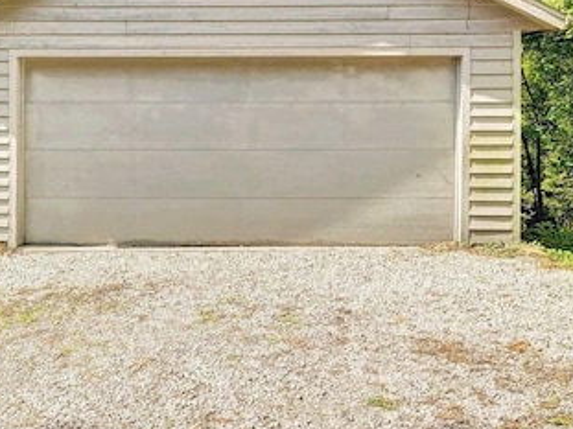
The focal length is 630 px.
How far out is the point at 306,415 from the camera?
118 inches

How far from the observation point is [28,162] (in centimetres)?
653

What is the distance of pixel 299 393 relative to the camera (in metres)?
3.24

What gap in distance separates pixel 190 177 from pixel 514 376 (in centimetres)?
413

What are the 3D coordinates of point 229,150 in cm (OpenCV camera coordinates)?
(-62, -69, 669)

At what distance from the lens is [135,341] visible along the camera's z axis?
3.96 m

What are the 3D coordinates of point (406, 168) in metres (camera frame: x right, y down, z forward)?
(1.25, -0.50, 6.76)

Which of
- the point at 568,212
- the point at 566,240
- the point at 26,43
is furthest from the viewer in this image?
the point at 568,212

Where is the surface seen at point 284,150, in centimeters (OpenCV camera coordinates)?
(-3, -69, 672)

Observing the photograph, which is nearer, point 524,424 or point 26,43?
point 524,424

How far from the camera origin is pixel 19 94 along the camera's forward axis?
635 cm

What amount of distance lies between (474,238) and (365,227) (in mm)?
1118

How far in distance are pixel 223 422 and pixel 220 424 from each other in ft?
0.07

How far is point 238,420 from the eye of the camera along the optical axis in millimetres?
2958

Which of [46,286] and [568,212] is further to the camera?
[568,212]

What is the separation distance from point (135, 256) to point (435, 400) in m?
3.88

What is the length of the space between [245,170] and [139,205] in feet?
3.97

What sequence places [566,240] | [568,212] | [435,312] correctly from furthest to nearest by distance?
[568,212] > [566,240] > [435,312]

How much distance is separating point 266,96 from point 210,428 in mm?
4372

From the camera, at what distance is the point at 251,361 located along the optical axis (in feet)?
11.9

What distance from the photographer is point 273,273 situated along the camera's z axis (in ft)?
18.6

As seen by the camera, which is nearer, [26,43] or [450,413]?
[450,413]

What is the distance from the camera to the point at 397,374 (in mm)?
3469
